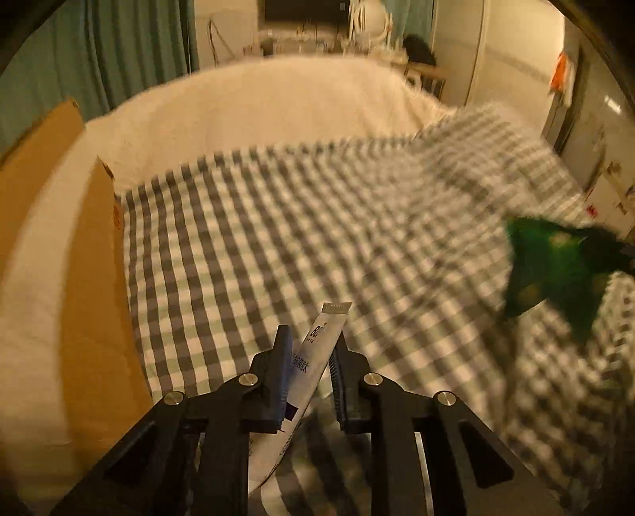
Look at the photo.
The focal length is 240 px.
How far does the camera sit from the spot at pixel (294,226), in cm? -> About 20.9 centimeters.
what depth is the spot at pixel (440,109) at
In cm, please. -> About 37.0 centimeters.
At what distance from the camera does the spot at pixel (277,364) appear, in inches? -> About 3.3 inches.
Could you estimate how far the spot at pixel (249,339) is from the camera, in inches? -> About 6.0 inches.
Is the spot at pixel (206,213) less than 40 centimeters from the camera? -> Yes.
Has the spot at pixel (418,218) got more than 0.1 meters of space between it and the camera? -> Yes.
